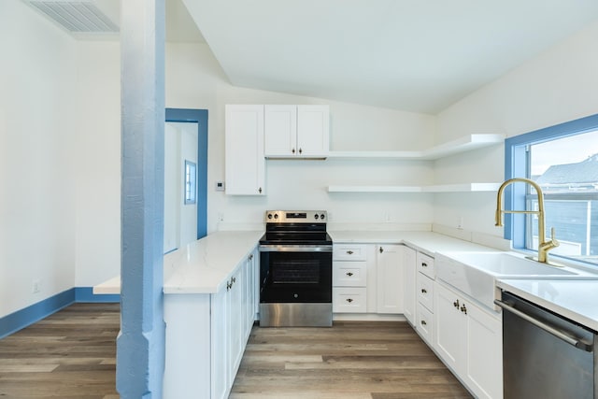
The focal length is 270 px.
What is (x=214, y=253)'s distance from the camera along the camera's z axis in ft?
6.66

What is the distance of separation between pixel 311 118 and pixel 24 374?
3243mm

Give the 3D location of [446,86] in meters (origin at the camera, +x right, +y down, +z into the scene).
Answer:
(1.40, -1.07, 2.57)

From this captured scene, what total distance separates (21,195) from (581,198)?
4.54 m

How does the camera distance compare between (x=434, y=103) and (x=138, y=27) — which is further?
(x=434, y=103)

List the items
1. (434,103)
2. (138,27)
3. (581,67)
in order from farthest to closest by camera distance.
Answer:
(434,103) > (581,67) > (138,27)

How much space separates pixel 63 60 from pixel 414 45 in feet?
12.1

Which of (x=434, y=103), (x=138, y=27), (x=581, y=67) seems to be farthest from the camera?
(x=434, y=103)

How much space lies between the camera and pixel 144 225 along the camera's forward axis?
4.09ft

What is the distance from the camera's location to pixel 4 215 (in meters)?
2.47

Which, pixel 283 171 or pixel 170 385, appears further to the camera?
pixel 283 171

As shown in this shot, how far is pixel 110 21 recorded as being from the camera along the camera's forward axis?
279 cm

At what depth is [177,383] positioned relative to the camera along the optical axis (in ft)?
4.57

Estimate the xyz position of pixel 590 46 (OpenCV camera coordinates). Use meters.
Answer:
(1.67, -0.88, 1.55)

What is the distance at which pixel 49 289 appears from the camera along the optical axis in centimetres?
291

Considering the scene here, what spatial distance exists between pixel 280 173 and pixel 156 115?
6.91 ft

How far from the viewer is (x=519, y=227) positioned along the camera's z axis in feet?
7.04

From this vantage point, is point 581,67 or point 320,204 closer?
point 581,67

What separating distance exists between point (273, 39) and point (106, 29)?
2.09 meters

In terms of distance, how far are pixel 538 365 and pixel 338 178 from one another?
2.48m

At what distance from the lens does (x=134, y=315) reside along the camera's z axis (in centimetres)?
125

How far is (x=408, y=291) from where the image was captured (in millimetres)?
2637

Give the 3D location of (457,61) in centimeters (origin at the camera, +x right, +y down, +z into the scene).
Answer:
(124, -108, 212)
